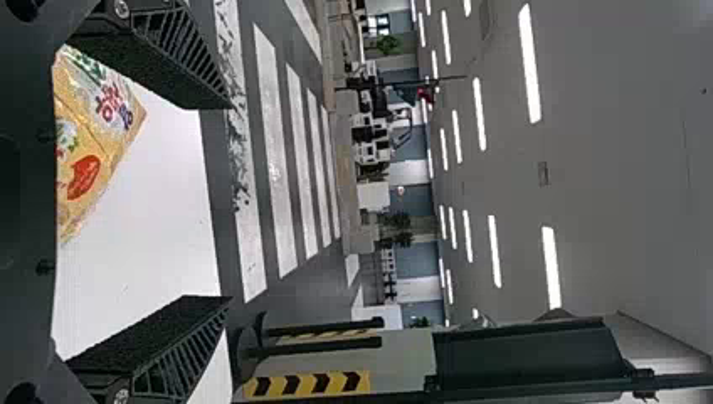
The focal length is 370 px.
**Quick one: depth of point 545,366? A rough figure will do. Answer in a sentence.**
That's 1.4 meters.

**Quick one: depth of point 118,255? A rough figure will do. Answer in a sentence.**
That's 0.4 meters.

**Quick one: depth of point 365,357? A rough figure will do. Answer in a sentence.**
That's 2.5 meters.

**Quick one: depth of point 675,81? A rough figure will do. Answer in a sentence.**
That's 2.1 meters.

